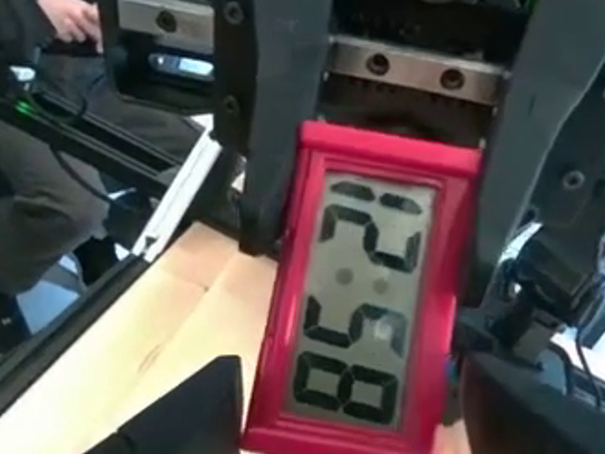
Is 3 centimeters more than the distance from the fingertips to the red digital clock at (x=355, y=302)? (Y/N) Y.
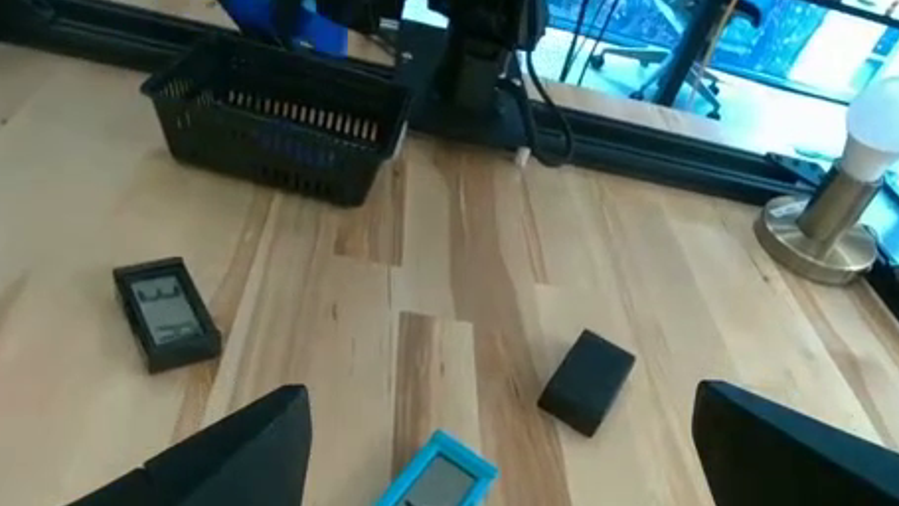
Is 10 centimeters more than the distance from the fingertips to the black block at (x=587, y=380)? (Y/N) N.
